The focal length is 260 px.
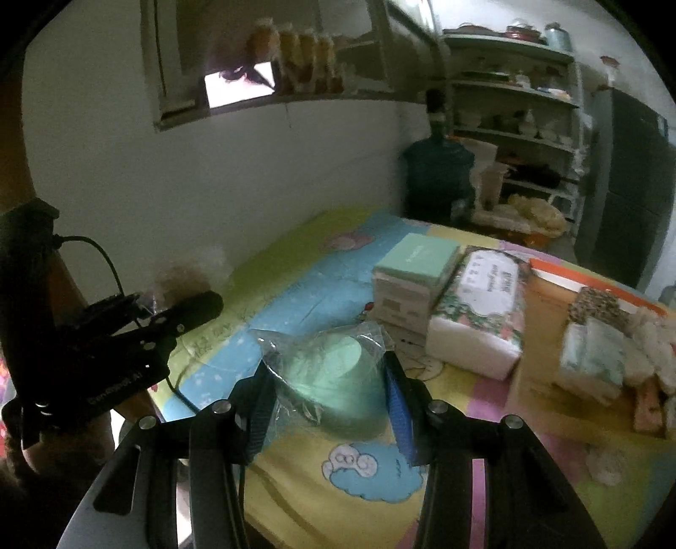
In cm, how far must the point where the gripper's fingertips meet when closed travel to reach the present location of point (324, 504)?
11.6

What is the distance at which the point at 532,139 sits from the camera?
112.6 cm

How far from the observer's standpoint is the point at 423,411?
73 millimetres

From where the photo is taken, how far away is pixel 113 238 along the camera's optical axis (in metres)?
0.235

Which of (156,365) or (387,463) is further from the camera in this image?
(387,463)

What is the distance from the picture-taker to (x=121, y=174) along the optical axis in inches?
8.64

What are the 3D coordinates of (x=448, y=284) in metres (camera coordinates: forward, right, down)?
(0.221, 0.105, -0.003)

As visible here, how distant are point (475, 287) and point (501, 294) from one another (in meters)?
0.025

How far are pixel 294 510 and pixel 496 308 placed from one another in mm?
220

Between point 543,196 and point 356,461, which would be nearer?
point 356,461

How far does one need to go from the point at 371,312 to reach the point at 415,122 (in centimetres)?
104.9

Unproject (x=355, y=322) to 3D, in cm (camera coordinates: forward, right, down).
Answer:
(27.9, 2.5, 3.7)

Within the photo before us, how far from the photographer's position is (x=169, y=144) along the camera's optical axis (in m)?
0.261

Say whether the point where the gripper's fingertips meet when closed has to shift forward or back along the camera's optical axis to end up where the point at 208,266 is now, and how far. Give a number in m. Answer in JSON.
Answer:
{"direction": "forward", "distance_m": 0.020}

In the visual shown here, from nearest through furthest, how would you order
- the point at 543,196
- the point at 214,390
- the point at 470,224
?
1. the point at 214,390
2. the point at 470,224
3. the point at 543,196

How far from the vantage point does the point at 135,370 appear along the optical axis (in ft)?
0.288

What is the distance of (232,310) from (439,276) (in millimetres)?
256

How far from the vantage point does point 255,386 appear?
0.292 ft

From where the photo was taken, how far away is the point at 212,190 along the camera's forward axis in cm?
34.4

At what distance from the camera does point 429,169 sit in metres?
0.854

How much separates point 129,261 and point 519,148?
2.256 meters

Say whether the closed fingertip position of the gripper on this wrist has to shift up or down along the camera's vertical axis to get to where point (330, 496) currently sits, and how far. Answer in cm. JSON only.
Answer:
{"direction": "down", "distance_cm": 11.1}

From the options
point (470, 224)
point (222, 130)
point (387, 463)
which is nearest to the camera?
point (387, 463)

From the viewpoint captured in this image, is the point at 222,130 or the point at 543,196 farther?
the point at 543,196

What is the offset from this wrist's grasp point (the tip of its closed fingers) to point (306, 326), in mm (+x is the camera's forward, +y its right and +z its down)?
(158, -30, 6)

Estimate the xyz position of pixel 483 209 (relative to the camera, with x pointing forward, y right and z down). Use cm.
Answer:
(110.8, 76.0, -39.8)

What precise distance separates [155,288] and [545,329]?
358mm
